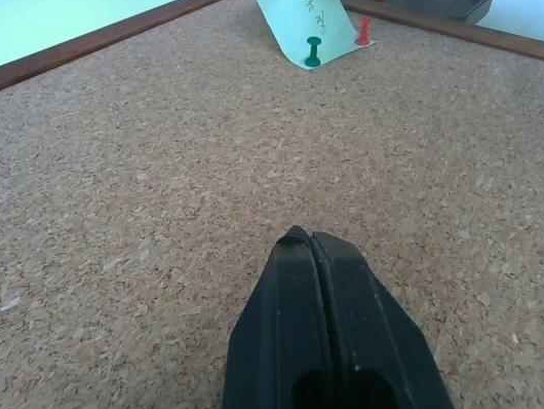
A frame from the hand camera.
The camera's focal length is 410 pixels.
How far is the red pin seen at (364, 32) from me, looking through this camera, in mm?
Approximately 209mm.
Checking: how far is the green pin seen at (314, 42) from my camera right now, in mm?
Approximately 186mm.
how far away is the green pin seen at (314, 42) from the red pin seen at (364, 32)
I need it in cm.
Approximately 4.0cm.
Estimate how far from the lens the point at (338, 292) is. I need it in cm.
Approximately 7.2cm.
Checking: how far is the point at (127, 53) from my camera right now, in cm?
Approximately 20.3cm.
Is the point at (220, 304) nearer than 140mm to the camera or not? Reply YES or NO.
YES.
